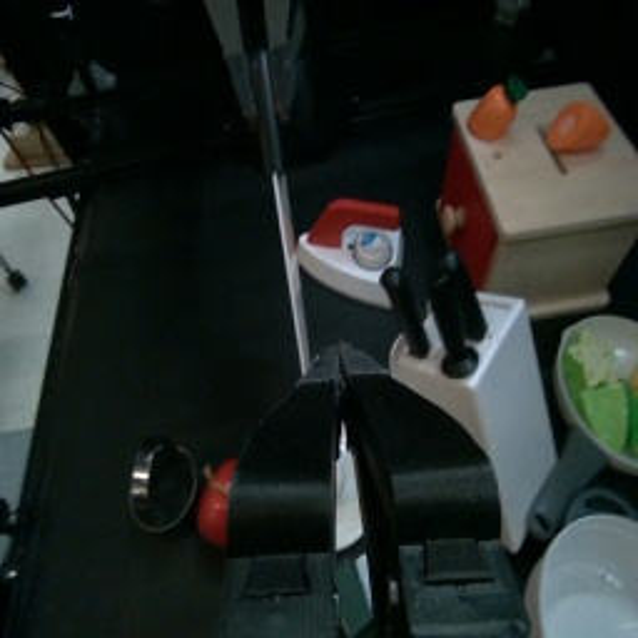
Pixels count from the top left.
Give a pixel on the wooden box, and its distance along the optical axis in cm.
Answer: <534, 178>, 37.0cm
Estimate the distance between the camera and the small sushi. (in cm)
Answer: I'd need a view that shows the small sushi, and this one doesn't.
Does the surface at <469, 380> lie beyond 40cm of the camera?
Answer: nope
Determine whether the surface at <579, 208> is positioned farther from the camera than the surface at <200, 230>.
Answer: nope
